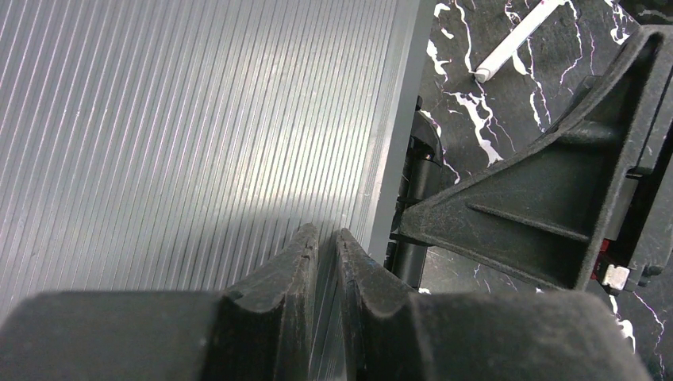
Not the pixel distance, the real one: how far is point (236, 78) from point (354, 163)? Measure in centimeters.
6.2
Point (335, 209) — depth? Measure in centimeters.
15.0
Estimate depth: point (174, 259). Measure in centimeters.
14.0
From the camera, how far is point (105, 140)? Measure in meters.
0.139
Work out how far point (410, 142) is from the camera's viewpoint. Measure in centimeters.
21.9
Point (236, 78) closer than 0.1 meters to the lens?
No
